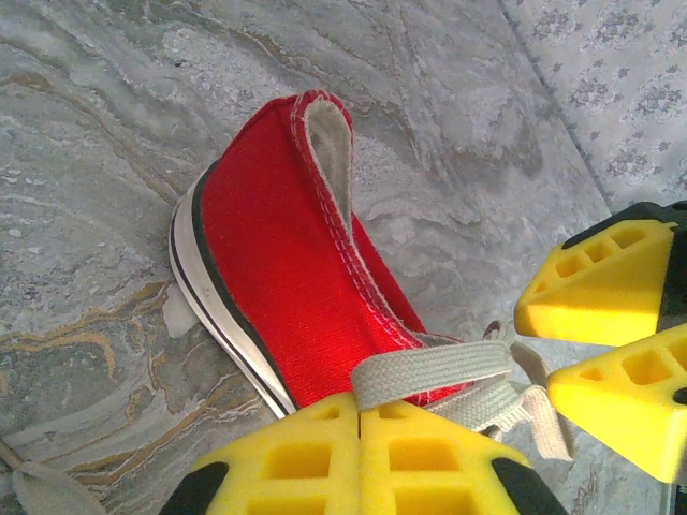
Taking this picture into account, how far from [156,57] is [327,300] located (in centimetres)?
13.4

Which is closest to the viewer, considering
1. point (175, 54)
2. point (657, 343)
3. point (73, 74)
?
point (657, 343)

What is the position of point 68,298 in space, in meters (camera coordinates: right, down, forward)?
(-0.082, 0.012, 0.122)

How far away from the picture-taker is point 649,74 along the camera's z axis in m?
0.559

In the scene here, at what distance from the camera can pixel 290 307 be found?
119 millimetres

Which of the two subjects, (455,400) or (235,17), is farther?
(235,17)

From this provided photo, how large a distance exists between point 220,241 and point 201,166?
6.1 cm

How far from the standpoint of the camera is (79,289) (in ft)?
0.412

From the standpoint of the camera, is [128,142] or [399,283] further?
[399,283]

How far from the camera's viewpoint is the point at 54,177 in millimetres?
132

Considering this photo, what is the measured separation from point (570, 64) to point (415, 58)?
0.405 m

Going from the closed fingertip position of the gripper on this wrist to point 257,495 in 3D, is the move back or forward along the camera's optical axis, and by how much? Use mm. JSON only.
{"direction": "back", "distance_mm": 34}

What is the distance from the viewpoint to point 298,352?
0.120 meters

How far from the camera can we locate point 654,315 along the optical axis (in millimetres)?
164

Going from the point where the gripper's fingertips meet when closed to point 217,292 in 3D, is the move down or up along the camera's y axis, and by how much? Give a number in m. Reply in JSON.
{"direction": "up", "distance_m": 0.025}

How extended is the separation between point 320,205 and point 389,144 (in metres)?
0.166

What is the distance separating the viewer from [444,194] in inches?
11.37

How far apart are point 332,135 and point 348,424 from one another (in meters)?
0.079

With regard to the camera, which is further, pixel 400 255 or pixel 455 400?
pixel 400 255

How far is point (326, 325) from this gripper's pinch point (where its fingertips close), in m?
0.031

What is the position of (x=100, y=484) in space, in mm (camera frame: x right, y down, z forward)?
(-67, 61, 112)

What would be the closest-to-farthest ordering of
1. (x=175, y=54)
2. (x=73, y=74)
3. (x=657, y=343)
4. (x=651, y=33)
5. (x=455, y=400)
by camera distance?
(x=455, y=400) < (x=657, y=343) < (x=73, y=74) < (x=175, y=54) < (x=651, y=33)

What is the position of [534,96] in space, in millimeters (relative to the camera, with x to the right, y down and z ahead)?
(233, -204, 525)

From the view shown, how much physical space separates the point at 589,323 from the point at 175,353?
0.157 metres

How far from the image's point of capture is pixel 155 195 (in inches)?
5.97

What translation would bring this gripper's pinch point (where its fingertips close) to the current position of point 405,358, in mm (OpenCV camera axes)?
(10, -14, -7)

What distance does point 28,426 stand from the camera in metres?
0.107
